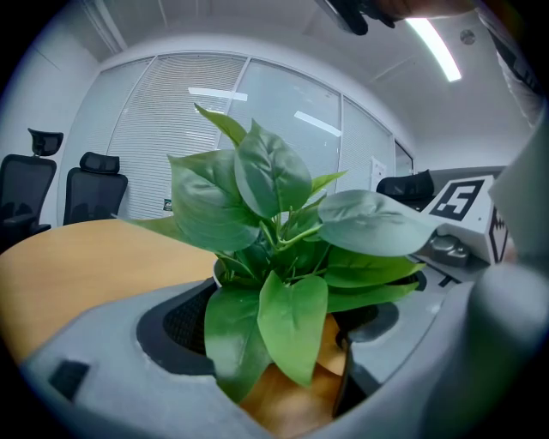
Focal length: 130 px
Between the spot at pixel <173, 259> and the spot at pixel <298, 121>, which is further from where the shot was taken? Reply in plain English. The more distant is the spot at pixel <298, 121>.
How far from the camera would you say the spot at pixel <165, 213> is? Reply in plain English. I'd estimate 0.501 m.
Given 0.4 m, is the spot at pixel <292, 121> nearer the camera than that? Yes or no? No.
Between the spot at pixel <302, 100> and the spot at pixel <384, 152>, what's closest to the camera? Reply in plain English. The spot at pixel <302, 100>.
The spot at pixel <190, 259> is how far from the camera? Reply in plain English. That's 0.273 m.
